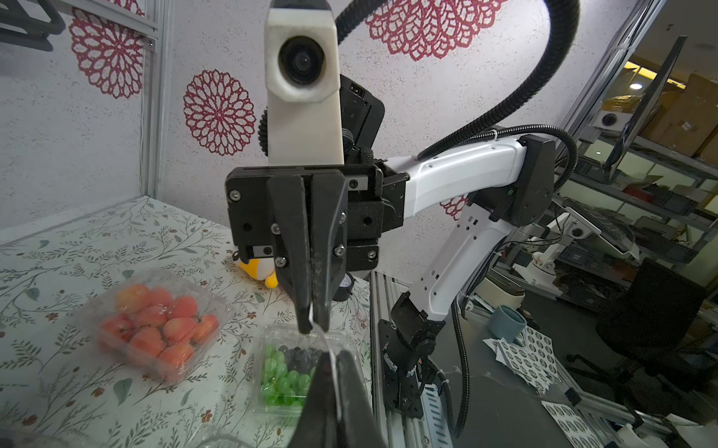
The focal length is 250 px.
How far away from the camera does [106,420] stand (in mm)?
299

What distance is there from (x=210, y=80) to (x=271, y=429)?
73.0 centimetres

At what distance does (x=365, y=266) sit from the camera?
171 millimetres

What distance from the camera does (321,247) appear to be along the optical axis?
11.1 centimetres

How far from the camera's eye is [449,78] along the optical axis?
0.603 meters

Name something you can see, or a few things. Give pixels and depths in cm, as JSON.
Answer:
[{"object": "strawberry box", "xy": [155, 326], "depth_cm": 35.4}]

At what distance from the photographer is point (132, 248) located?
54.7cm

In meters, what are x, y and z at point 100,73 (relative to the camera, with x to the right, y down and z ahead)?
(-0.518, -0.299, 0.539)

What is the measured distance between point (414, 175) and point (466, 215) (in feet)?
0.574

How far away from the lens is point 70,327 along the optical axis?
14.78 inches

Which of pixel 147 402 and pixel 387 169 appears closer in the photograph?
pixel 387 169

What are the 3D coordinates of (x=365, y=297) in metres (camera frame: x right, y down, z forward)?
(0.063, 0.191, 0.673)

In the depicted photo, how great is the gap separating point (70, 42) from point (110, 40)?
0.080m

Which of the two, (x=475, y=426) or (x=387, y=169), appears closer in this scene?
(x=387, y=169)

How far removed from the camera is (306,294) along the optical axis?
0.322 ft

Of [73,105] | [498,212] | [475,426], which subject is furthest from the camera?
[73,105]

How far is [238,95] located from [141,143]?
0.979 feet

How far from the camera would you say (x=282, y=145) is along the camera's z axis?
15.0 centimetres
